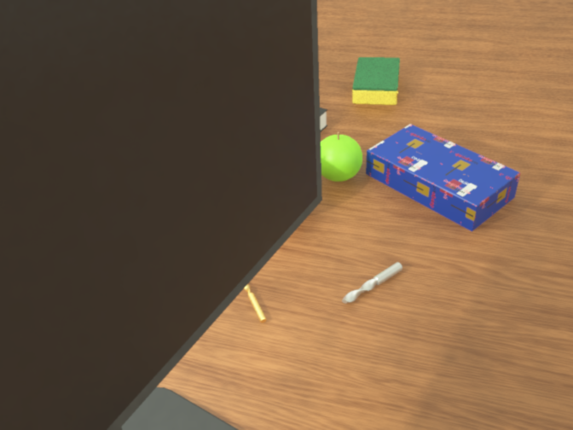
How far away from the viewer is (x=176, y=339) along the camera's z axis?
0.384m

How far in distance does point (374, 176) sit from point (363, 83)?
0.675 ft

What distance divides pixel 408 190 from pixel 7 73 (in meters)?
0.561

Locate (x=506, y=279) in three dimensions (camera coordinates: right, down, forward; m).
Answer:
(0.228, 0.067, 0.614)

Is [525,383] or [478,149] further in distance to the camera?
[478,149]

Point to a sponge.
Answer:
(376, 81)

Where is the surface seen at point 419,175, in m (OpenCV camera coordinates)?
(0.156, -0.047, 0.696)

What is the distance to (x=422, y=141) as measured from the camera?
0.750 m

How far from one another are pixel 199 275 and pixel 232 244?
0.036m

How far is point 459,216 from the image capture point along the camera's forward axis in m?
0.675

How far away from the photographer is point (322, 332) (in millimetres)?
575

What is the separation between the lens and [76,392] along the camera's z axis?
1.030 feet

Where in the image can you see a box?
[442, 176]

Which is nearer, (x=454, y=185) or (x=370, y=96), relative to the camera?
(x=454, y=185)

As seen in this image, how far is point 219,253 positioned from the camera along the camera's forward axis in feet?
1.307

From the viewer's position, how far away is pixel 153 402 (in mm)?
513

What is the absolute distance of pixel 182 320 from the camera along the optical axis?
0.384 m

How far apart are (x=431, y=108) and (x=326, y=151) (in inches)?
9.55

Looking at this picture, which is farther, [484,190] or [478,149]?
[478,149]
